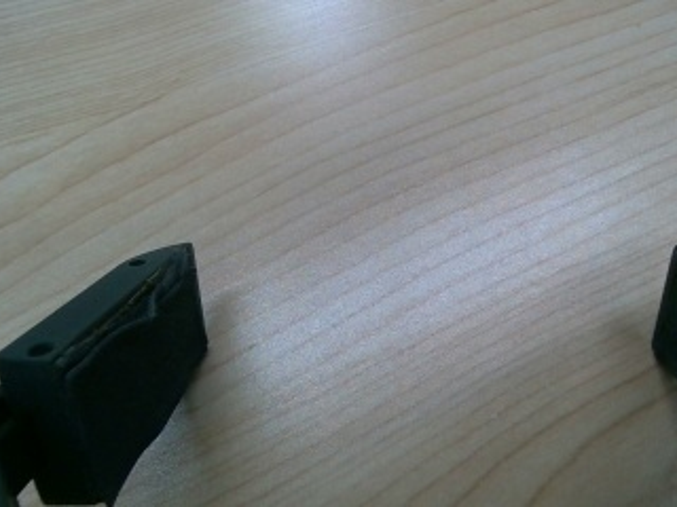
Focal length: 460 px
[request] How far into the scene is pixel [280, 315], counting from the camera in cm? Just the number.
[reply] 10.0
[request] Could you estimate how far pixel [100, 153] is from the camera in cm? Just the number.
[reply] 12.3
[request] Please report how much more distance separates the camera from pixel [644, 83] than from pixel [297, 391]. Use cm. Just the number.
[reply] 2.4
[request] Work out how far pixel [559, 155] is from the camera's viewpoint. Use cm. Just the number.
[reply] 11.0
[request] What is the distance between the camera and pixel [341, 184] in cm? Just the number.
[reply] 11.2
[request] Camera-to-pixel [214, 108] range in cm? Just the number.
[reply] 12.6
[request] What's the as-the-crow-flies distance from pixel [297, 391] to pixel [280, 315] in cm? Just the number.
[reply] 1.7
